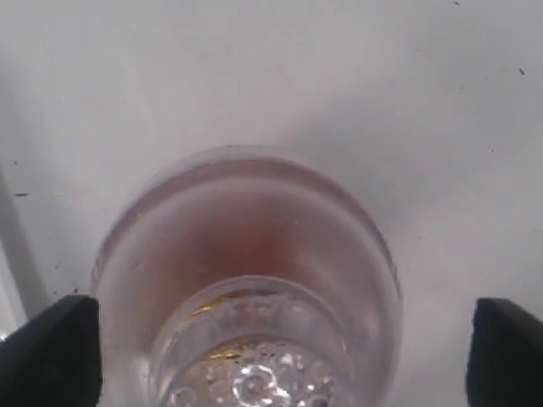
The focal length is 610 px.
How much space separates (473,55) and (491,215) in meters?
0.10

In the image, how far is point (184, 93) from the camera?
13.76 inches

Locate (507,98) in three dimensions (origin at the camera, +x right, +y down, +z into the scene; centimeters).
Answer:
(14.0, -6.2, 35.8)

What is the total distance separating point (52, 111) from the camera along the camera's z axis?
341 mm

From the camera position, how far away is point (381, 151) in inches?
13.88

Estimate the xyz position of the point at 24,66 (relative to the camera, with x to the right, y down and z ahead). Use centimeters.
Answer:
(-13.9, -7.8, 34.2)

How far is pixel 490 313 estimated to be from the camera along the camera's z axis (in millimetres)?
110

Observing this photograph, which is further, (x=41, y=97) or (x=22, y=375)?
(x=41, y=97)

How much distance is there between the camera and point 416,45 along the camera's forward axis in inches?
14.15

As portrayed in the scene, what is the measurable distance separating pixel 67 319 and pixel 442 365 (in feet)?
0.92

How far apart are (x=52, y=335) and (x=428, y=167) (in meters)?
0.29

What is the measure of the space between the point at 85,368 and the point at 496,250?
0.29 metres

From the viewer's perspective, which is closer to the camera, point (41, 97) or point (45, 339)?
point (45, 339)

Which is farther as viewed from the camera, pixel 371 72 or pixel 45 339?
pixel 371 72

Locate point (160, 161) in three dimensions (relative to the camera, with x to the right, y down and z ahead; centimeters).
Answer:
(-6.3, -2.4, 34.4)

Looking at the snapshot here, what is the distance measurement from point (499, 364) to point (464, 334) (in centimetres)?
25.2

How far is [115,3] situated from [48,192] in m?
0.12

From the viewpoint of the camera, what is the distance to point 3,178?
32.7 centimetres

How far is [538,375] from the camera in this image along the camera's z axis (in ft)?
0.31

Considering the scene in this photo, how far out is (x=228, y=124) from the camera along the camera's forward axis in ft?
1.15

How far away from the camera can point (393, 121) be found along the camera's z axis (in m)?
0.35
